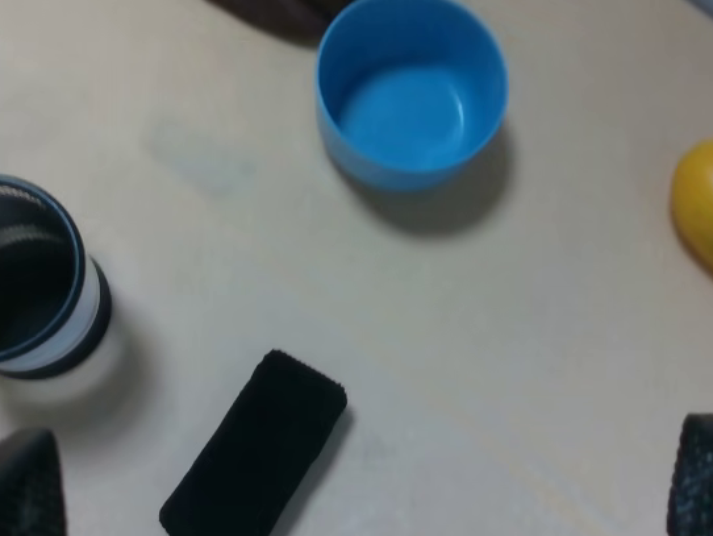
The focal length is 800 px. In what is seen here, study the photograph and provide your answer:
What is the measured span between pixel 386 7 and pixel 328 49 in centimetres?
4.7

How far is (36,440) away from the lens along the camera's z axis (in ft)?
0.337

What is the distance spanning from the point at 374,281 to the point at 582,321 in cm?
13.3

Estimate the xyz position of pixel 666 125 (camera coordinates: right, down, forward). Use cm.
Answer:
(20.7, -9.5, 54.6)

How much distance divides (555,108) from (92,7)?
1.009 feet

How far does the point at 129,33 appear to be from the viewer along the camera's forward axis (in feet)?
1.685

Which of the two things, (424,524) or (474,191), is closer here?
(424,524)

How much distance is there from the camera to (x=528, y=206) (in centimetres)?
51.9

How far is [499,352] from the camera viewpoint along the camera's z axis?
0.492 metres

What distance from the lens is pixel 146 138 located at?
0.498 meters

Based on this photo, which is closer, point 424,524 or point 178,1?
point 424,524

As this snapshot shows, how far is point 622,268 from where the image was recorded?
516 millimetres

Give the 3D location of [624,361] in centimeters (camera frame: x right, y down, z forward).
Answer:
(16.5, 5.8, 50.1)

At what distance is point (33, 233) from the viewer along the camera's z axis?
420mm

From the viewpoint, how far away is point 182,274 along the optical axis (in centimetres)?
48.0

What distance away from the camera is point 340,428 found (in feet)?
1.535

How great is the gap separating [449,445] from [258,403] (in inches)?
4.57

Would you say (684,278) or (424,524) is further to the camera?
(684,278)

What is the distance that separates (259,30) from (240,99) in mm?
50

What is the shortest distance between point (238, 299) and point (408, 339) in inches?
4.15

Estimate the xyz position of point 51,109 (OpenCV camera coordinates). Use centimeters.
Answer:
(-18.7, -9.7, 49.5)
